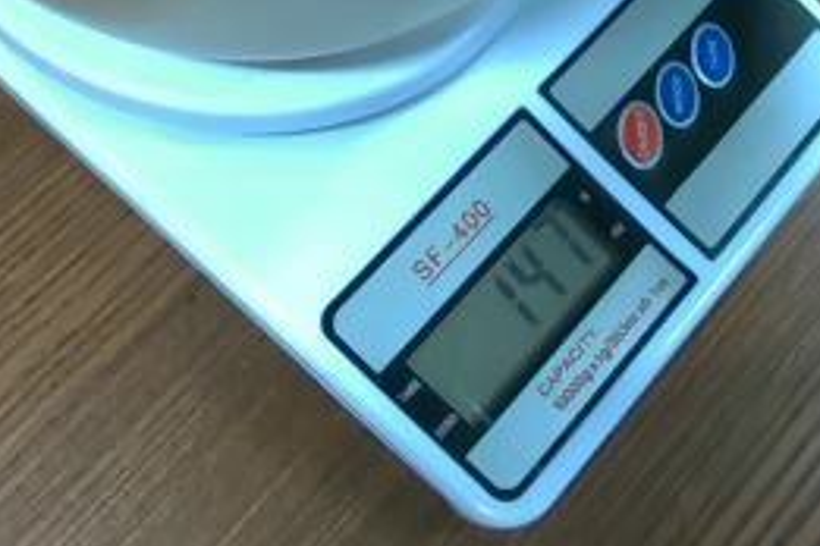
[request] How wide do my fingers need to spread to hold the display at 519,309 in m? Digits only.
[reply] 0.022
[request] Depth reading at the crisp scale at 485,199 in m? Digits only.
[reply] 0.223
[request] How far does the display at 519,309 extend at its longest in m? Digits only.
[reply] 0.051
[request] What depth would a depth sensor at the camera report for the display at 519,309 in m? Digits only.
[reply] 0.220
